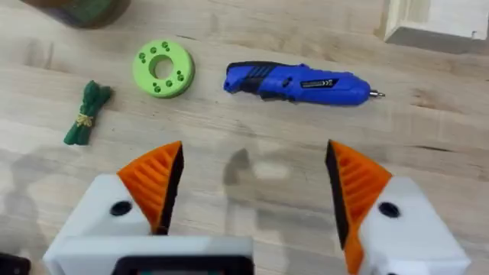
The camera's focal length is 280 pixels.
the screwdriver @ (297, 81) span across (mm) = 51
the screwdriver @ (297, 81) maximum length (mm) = 201
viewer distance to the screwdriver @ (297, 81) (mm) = 381
